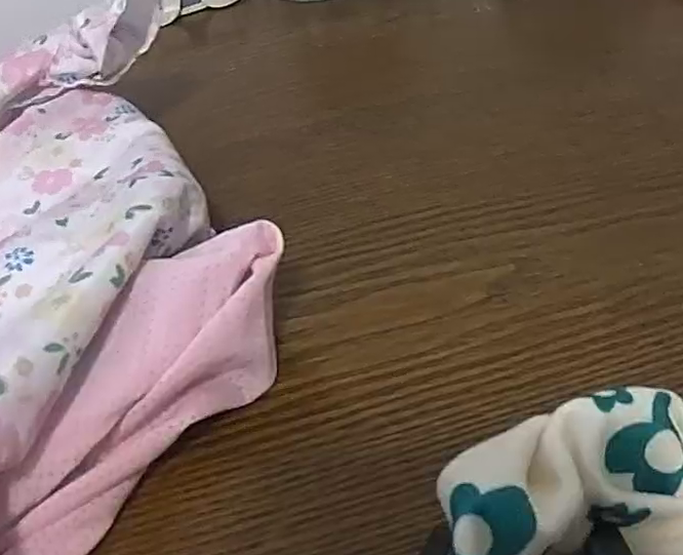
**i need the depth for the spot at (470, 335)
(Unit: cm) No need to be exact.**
22

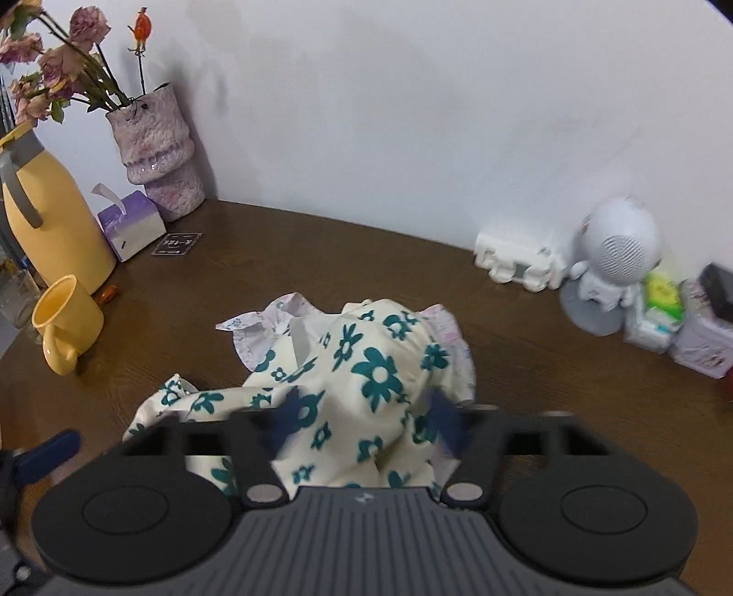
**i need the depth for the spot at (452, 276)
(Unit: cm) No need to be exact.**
38

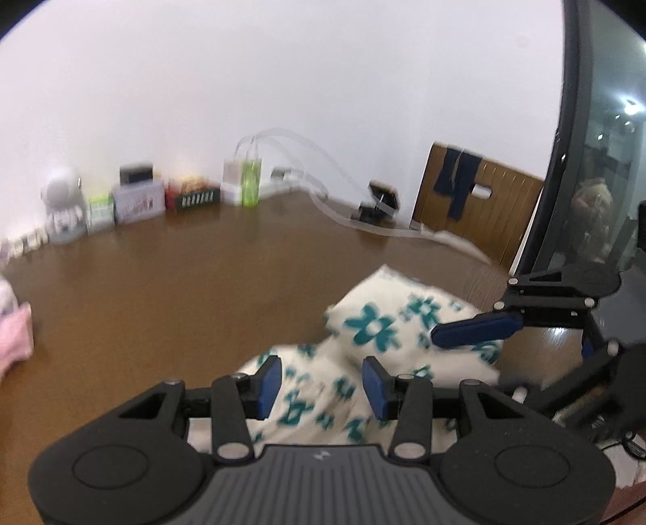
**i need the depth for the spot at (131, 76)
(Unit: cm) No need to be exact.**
38

